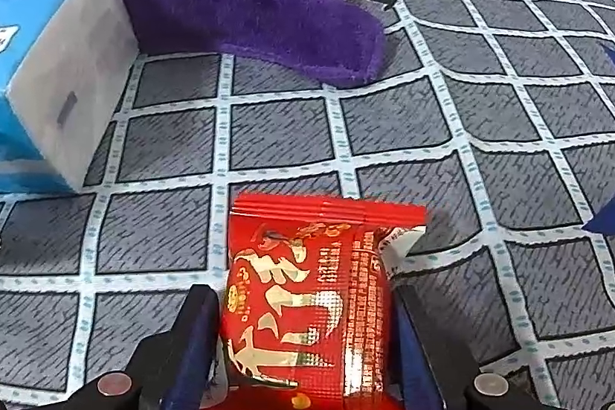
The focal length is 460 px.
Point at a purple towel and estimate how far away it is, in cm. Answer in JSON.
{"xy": [279, 8], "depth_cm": 17.5}
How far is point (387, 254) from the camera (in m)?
0.12
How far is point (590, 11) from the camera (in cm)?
22.1
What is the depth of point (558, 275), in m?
0.12
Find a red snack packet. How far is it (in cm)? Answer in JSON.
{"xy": [308, 303], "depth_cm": 10.1}
